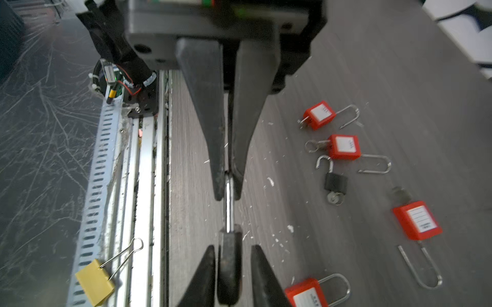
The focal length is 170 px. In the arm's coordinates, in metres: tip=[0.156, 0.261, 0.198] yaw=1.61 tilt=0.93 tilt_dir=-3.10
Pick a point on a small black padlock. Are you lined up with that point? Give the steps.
Small black padlock: pixel (335, 181)
Spot straight below the gripper: (232, 253)
Offset right in the image ~ 0.171 m
Offset up in the image ~ 0.091 m
Image right, in the arm's axes = (cos(yaw), sin(yaw)) = (cos(1.61), sin(1.61)) = (-0.039, 0.999)
Image up, in the arm's axes = (-sin(yaw), cos(yaw)) = (-0.999, -0.039)
Move = offset right * image right + offset up * image up = 0.171 * (-0.039, 0.999) + 0.091 * (-0.999, -0.039) = (-0.098, 0.167) m
Target = tip + move = (0.156, 0.261) + (-0.098, 0.167) = (0.058, 0.428) m
Length of the move = sqrt((-0.098)**2 + 0.167**2) = 0.194 m
Lined up (within 0.02 m)? 0.194 >= 0.02, so no
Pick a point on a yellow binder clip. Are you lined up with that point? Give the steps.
Yellow binder clip: pixel (93, 277)
Spot straight below the gripper: (232, 253)
Offset right in the image ~ -0.192 m
Offset up in the image ~ -0.030 m
Image right, in the arm's axes = (cos(yaw), sin(yaw)) = (cos(1.61), sin(1.61)) = (-0.039, 0.999)
Image up, in the arm's axes = (-sin(yaw), cos(yaw)) = (-0.999, -0.039)
Move = offset right * image right + offset up * image up = -0.192 * (-0.039, 0.999) + (-0.030) * (-0.999, -0.039) = (0.037, -0.191) m
Target = tip + move = (0.156, 0.261) + (0.037, -0.191) = (0.193, 0.070) m
Length of the move = sqrt(0.037**2 + (-0.191)**2) = 0.195 m
Lined up (within 0.02 m)? 0.195 >= 0.02, so no
